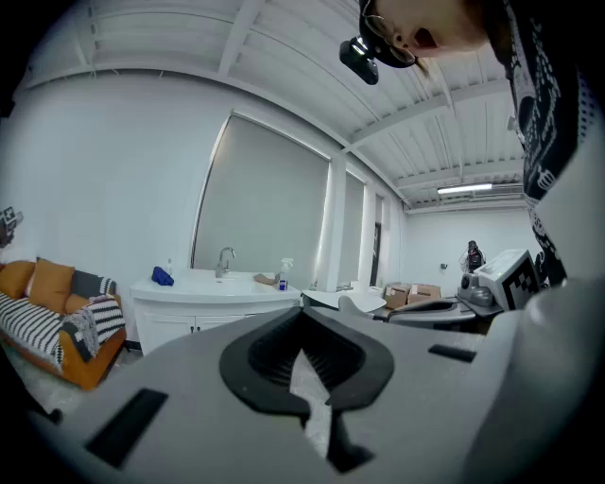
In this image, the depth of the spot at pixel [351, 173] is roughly 97 inches.
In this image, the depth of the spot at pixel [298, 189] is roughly 72 inches.
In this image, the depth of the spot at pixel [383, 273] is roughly 116 inches.
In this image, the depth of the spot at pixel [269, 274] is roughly 54 inches.
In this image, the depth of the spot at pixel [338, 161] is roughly 81 inches.
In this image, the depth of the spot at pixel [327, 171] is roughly 85 inches.
